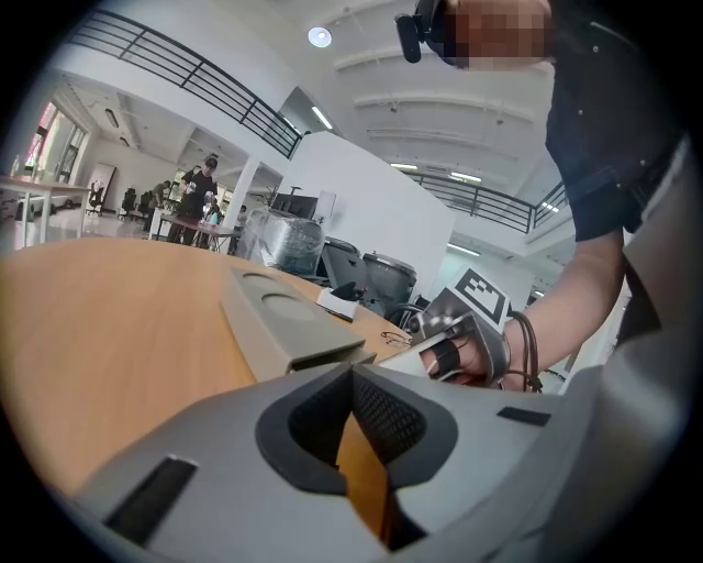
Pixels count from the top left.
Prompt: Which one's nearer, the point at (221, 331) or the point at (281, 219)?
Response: The point at (221, 331)

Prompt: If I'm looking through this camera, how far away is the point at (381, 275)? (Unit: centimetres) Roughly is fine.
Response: Approx. 181 cm

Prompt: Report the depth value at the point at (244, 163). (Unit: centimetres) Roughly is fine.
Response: Approx. 385 cm

